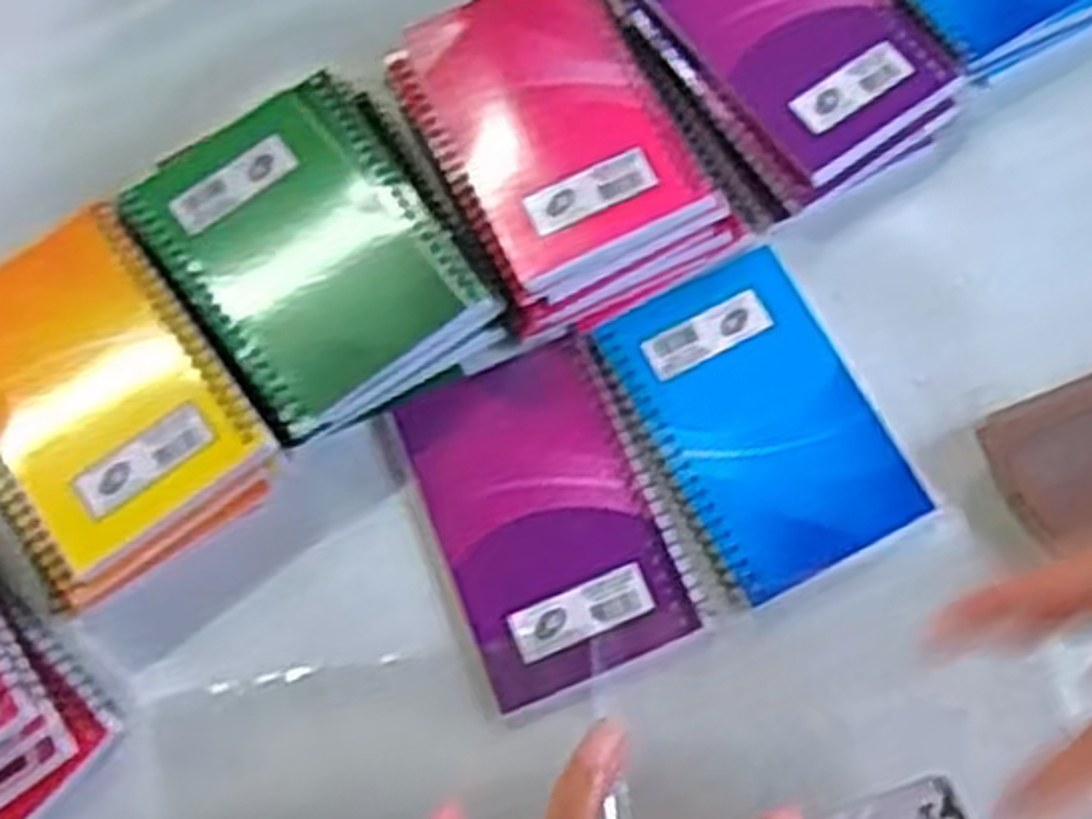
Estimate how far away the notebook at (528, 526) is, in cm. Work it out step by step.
Endpoints: (475, 375), (601, 675)
True span ≈ 12.4 cm
Span in the image = sqrt((601 - 475)^2 + (675 - 375)^2) = 325 px
Focal length ≈ 1410 px
Depth = focal length * true span / span in the image = 1410 * 12.4 / 325 = 53.8 cm
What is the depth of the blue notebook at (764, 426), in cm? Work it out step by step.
Endpoints: (683, 283), (842, 563)
True span ≈ 12.5 cm
Span in the image = sqrt((842 - 683)^2 + (563 - 283)^2) = 322 px
Depth = focal length * true span / span in the image = 1410 * 12.5 / 322 = 54.7 cm
